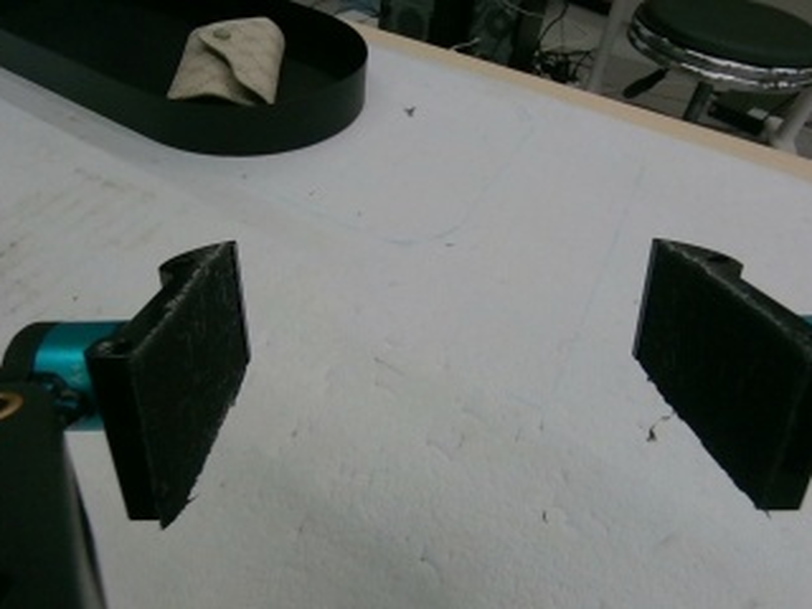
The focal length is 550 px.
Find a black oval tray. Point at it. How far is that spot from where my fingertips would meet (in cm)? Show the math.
Where the fingertips would meet: at (441, 336), depth ~ 11.2 cm
Black oval tray: at (97, 49), depth ~ 38.5 cm
Ahead = object depth - fingertip depth = 38.5 - 11.2 = 27.3 cm
Right of the fingertips ~ -22.0 cm
Down from the fingertips ~ -18.5 cm
Distance = sqrt(ahead**2 + right**2 + down**2) = sqrt(27.3**2 + (-22.0)**2 + (-18.5)**2) = 39.6 cm
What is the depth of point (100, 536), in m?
0.161
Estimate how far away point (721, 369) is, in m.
0.091
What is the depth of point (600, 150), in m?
0.343
